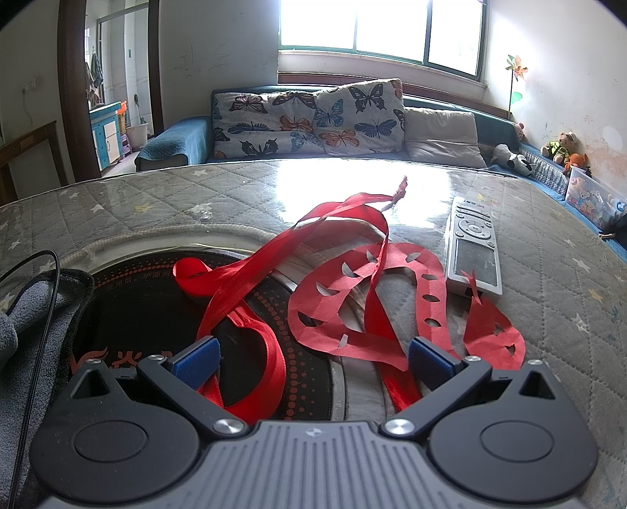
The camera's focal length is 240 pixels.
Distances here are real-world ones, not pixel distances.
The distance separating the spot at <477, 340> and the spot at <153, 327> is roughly 234 mm.
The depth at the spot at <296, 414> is 110 mm.
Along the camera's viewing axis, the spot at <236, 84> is 1080 mm out.
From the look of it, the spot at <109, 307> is 155 mm from the camera.
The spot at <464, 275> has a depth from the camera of 181 mm.
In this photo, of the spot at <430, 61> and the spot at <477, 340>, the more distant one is the spot at <430, 61>.
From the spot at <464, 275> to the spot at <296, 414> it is 169 mm.
